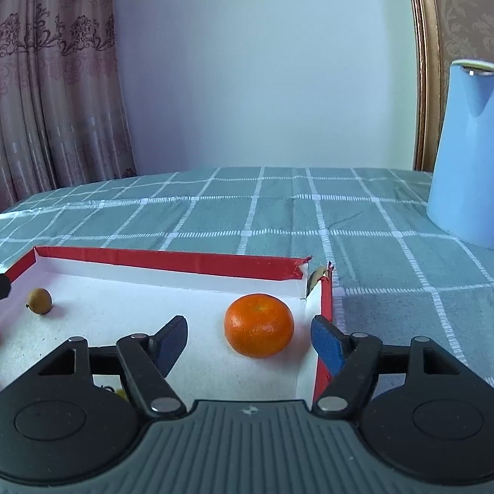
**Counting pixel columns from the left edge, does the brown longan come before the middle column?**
Yes.

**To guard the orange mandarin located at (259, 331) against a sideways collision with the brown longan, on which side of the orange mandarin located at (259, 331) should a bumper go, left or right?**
Left.

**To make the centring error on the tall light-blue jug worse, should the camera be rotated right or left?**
Left.

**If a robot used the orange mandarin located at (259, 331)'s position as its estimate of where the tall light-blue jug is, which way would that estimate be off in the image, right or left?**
Left.

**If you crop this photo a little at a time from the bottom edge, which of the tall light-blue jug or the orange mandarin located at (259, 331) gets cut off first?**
The orange mandarin.

